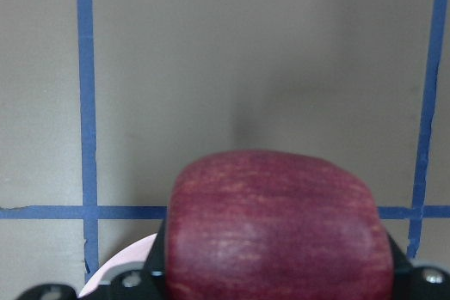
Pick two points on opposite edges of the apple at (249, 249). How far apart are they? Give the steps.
True span ≈ 6.6 cm
Opposite edges: (165, 249), (390, 249)
Span in pixels = 390 - 165 = 225 px
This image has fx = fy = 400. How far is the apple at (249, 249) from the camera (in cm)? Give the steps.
Distance from the camera = focal length × true span / span in pixels = 400 × 6.6 / 225 = 11.7 cm
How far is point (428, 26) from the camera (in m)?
0.283
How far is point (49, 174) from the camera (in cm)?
27.9
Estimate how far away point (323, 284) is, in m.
0.108
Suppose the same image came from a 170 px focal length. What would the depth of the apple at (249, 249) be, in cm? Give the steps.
Distance from the camera = focal length × true span / span in pixels = 170 × 6.6 / 225 = 5.0 cm
